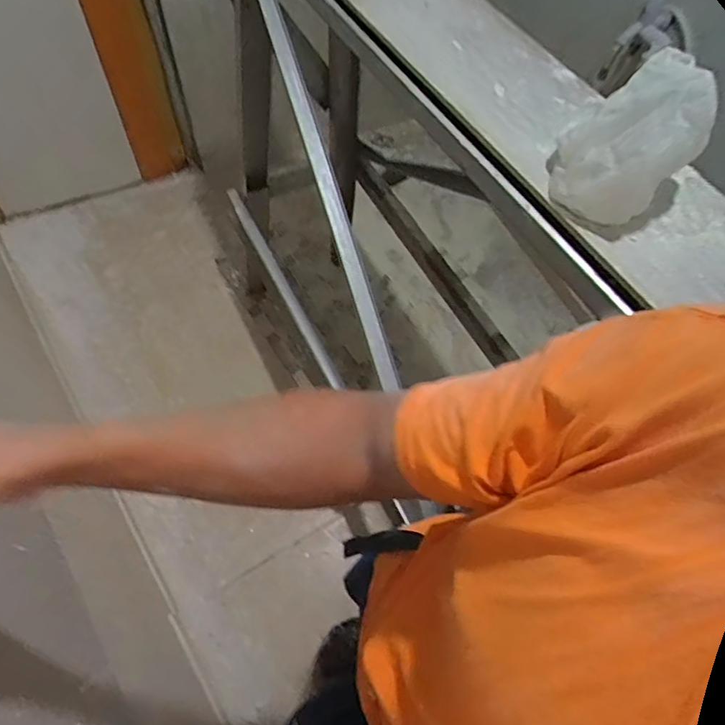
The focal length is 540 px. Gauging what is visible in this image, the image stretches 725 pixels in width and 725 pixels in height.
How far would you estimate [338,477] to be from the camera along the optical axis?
407 mm

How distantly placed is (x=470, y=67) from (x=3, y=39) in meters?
1.477

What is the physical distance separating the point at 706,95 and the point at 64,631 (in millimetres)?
1080

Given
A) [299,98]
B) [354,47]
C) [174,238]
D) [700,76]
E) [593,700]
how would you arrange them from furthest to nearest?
[174,238] > [299,98] > [354,47] > [700,76] > [593,700]

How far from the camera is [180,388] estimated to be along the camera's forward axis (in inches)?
64.84

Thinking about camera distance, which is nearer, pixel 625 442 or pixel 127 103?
pixel 625 442

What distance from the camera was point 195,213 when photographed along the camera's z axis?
2006 millimetres

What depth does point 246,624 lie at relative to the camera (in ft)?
4.438

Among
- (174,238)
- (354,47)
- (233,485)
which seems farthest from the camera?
(174,238)

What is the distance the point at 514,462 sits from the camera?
30.6 cm

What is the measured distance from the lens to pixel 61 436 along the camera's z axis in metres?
0.333

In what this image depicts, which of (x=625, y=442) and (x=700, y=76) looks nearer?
(x=625, y=442)

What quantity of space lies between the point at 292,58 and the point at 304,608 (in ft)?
4.114

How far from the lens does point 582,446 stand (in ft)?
0.859

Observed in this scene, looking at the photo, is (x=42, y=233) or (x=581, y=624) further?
(x=42, y=233)

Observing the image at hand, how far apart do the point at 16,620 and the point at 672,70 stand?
1086 mm

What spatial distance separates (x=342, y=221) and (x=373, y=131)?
153.2 cm

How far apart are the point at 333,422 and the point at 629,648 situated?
0.765ft

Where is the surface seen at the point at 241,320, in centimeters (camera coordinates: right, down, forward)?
(-41.4, -14.2, 182.5)

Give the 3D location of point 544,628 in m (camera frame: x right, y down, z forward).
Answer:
(0.090, 0.131, 0.268)

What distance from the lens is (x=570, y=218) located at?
1.906 feet

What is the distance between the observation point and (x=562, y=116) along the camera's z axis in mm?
705

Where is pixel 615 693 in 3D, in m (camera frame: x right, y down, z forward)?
(0.110, 0.144, 0.236)
